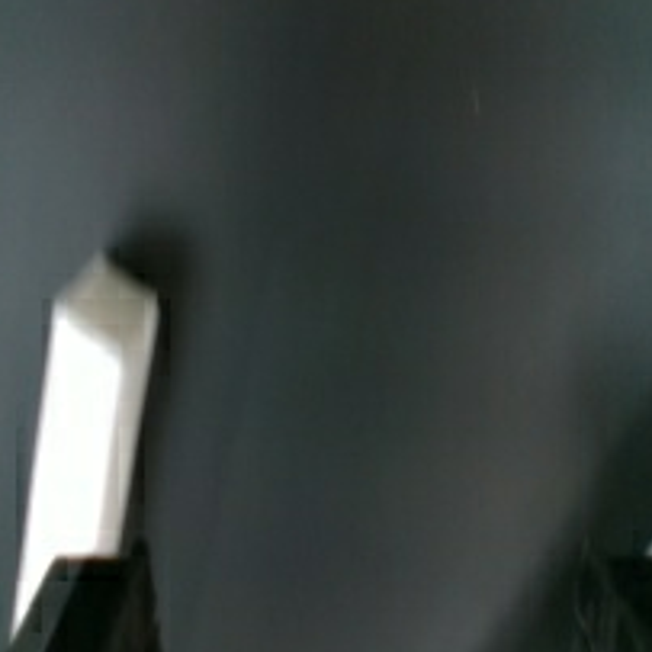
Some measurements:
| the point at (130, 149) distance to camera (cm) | 16.7 |
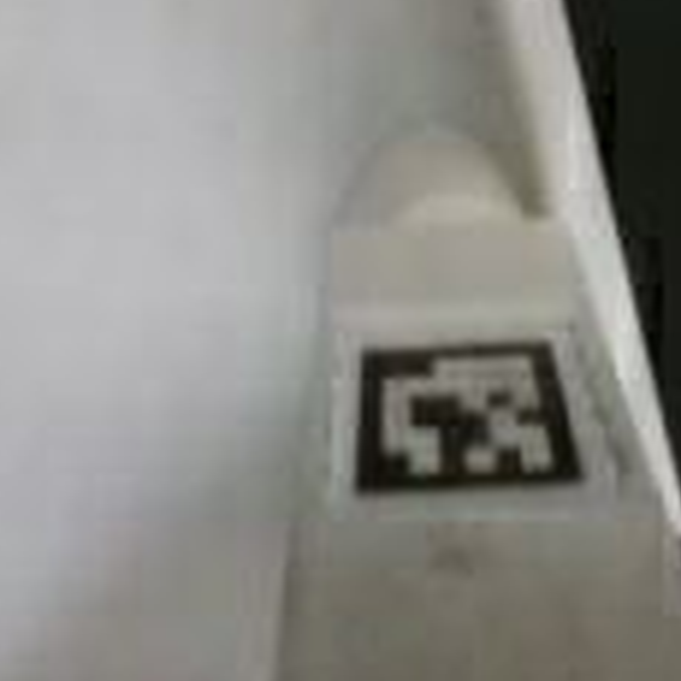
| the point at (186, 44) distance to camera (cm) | 14.1 |
